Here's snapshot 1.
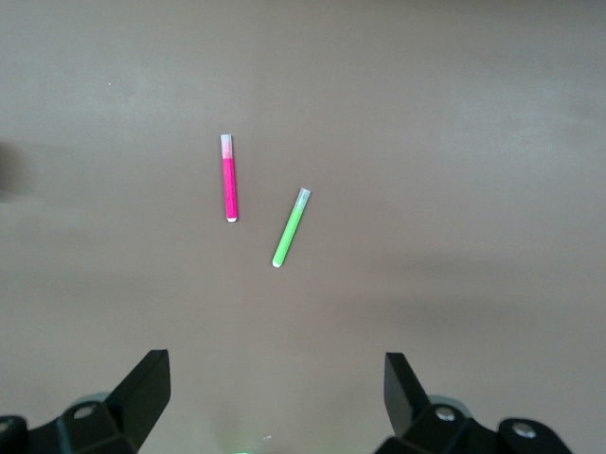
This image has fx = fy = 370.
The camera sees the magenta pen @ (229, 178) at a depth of 56.0 cm.
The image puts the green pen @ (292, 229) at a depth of 57.6 cm.
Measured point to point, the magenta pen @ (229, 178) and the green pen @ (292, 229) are 12.4 cm apart.
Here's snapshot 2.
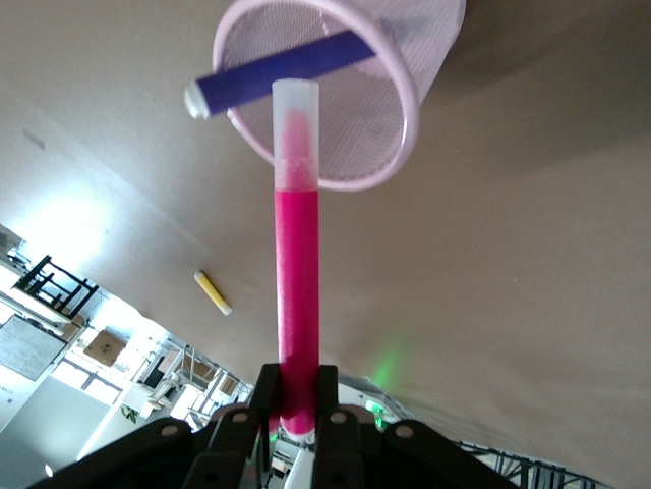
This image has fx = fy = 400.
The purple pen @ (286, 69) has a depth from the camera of 14.9 cm.
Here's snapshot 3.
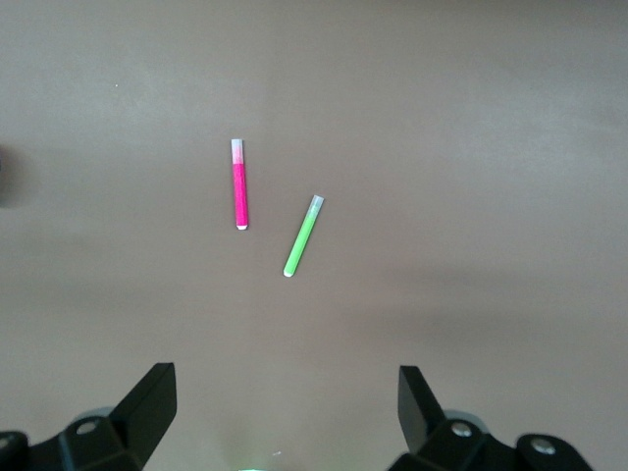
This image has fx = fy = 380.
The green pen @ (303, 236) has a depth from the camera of 57.7 cm.
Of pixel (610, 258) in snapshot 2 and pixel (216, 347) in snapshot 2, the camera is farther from pixel (216, 347) in snapshot 2.
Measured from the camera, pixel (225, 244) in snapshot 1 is 58.5 cm away.
